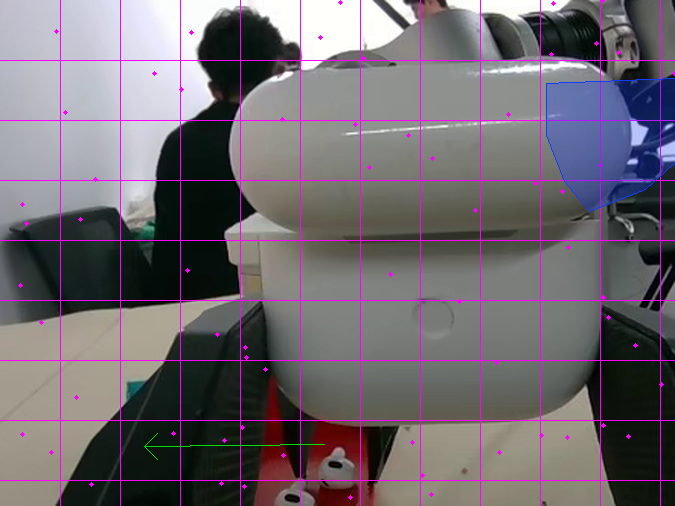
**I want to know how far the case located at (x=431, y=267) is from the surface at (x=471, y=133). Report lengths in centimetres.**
about 2.0 cm

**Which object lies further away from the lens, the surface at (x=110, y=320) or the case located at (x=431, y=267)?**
the surface at (x=110, y=320)

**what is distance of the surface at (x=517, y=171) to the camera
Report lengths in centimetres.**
about 7.3 cm

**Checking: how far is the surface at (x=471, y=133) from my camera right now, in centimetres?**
about 7.3 cm

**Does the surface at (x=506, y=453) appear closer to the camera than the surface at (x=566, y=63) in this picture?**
nope

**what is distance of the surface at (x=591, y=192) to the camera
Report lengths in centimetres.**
about 7.5 cm

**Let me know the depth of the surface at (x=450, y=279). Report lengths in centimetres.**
about 8.4 cm

